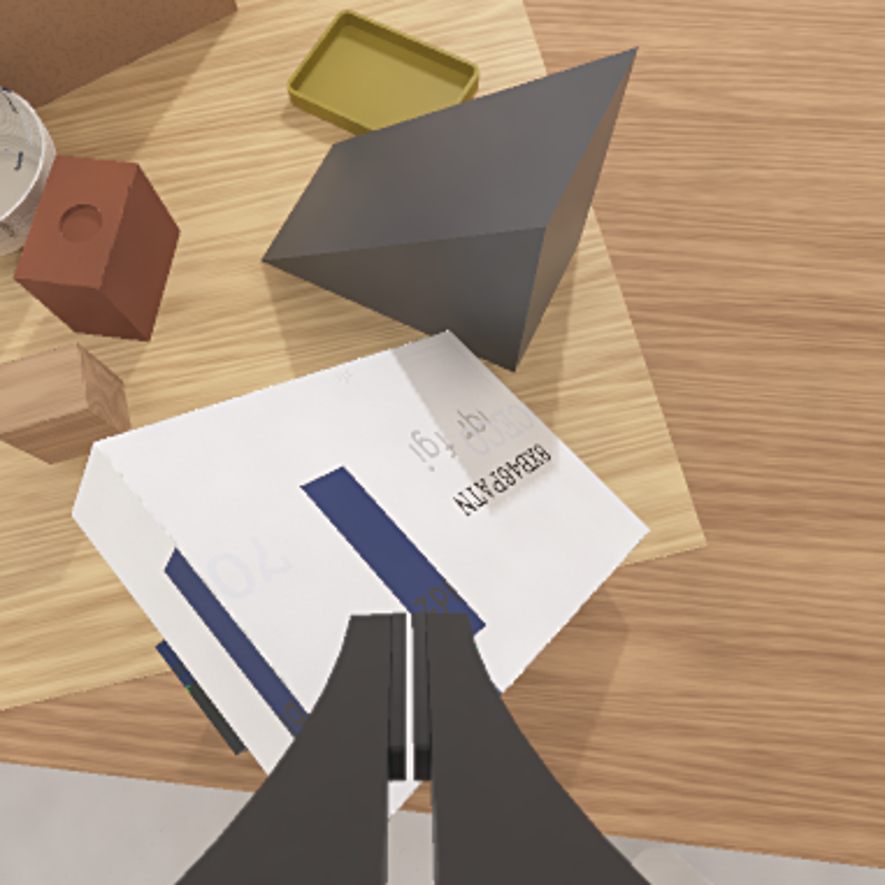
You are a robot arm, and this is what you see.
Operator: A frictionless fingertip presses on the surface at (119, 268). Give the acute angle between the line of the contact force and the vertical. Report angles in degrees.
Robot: 89 deg
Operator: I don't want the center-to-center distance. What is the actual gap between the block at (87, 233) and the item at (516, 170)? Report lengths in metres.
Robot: 0.043 meters
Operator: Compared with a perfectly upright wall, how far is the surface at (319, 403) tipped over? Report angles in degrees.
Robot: 48 deg
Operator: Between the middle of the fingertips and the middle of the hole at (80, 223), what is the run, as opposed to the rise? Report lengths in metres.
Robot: 0.226 meters
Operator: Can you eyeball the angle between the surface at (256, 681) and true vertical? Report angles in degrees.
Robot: 42 deg
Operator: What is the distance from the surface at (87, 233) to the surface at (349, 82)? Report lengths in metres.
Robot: 0.164 meters
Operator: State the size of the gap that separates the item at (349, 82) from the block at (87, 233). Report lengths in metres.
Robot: 0.091 meters
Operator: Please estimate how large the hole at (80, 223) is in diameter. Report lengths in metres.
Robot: 0.019 meters
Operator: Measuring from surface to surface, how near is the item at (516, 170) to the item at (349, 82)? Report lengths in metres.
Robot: 0.008 meters
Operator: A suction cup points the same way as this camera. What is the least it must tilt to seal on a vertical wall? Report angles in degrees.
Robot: 73 deg
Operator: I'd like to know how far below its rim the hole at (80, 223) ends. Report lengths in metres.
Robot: 0.003 meters
